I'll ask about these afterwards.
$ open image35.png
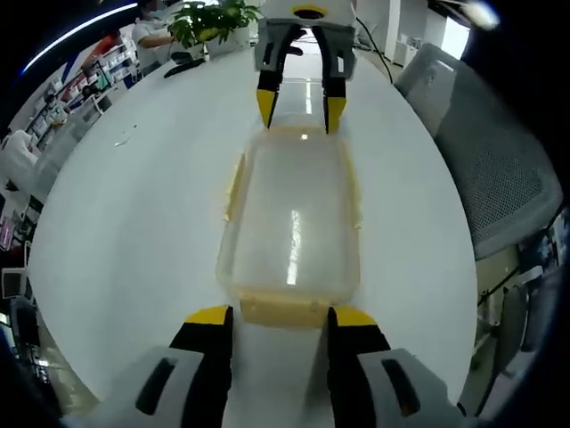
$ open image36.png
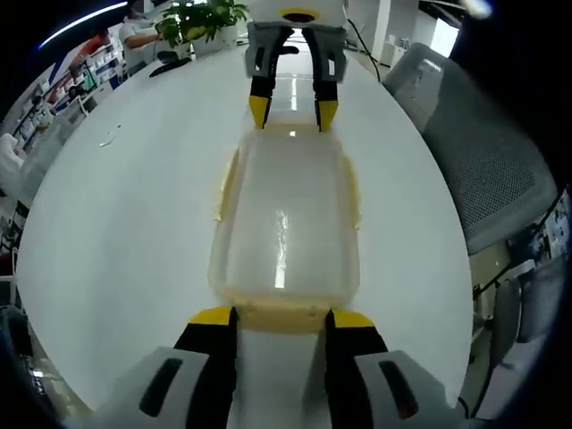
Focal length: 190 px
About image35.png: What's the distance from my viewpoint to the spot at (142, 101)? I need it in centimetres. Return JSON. {"value_cm": 37.9}
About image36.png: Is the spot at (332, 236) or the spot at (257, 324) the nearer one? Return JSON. {"value": "spot at (257, 324)"}
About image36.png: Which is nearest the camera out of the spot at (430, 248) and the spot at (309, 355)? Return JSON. {"value": "spot at (309, 355)"}
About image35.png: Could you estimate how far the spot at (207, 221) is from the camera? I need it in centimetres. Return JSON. {"value_cm": 16.6}
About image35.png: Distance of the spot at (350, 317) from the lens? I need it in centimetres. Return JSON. {"value_cm": 9.1}
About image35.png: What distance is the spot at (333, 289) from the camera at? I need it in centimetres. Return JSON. {"value_cm": 13.0}
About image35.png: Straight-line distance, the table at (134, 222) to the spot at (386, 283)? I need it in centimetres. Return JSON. {"value_cm": 26.8}
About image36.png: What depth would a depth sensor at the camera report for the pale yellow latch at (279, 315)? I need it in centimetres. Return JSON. {"value_cm": 11.6}
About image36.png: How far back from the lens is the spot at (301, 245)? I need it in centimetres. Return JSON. {"value_cm": 14.5}
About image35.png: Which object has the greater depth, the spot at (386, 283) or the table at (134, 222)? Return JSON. {"value": "table at (134, 222)"}
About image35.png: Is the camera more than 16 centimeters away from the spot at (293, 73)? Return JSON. {"value": true}
